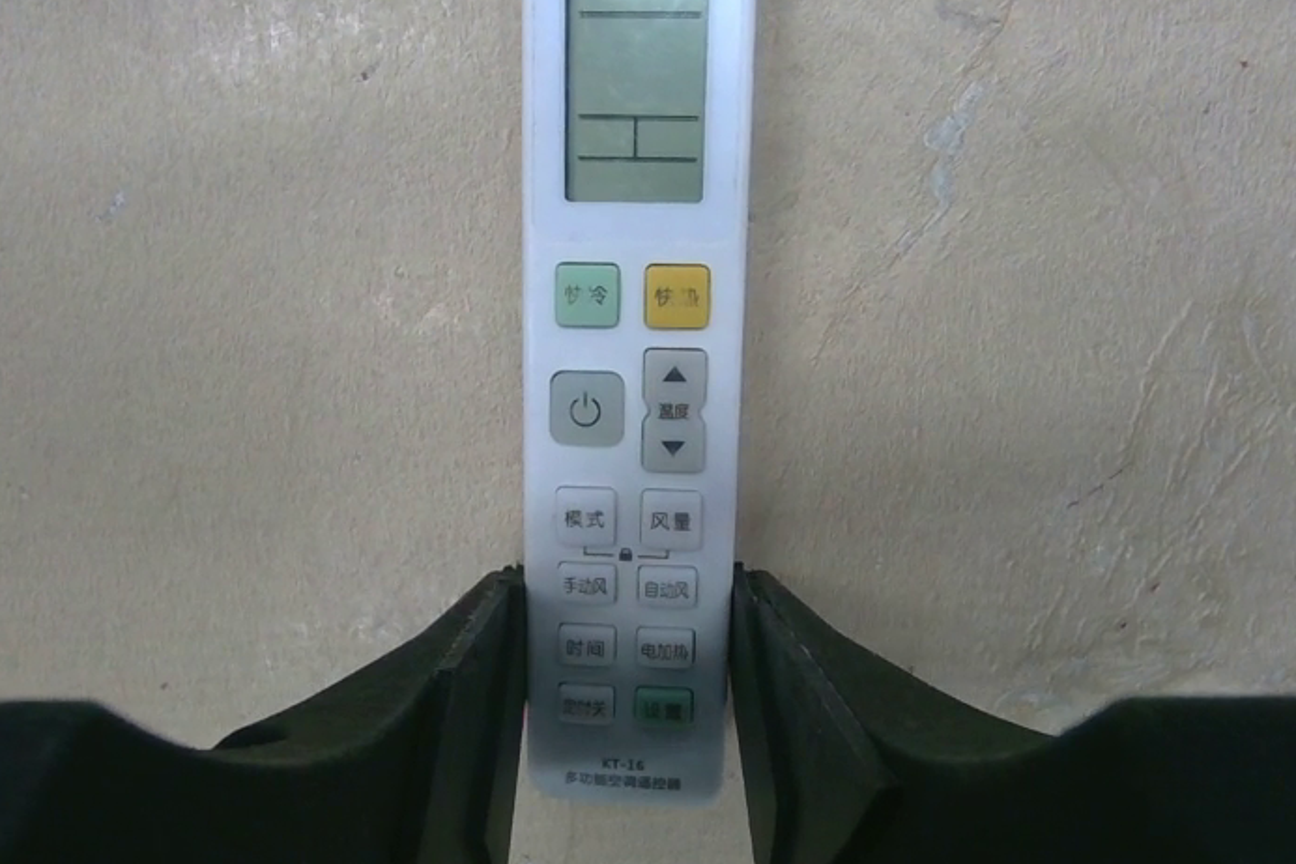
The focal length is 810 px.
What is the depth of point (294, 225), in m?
0.15
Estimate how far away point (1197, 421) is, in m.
0.14
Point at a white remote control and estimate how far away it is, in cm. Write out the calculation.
Position in the image: (640, 47)
Opposite edges: (526, 388), (739, 394)
Apparent span = √((739 − 526)² + (394 − 388)²) = 213 px
True span ≈ 3.4 cm
Depth = focal length × true span ÷ apparent span = 810 × 3.4 ÷ 213 = 12.9 cm
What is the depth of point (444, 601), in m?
0.16
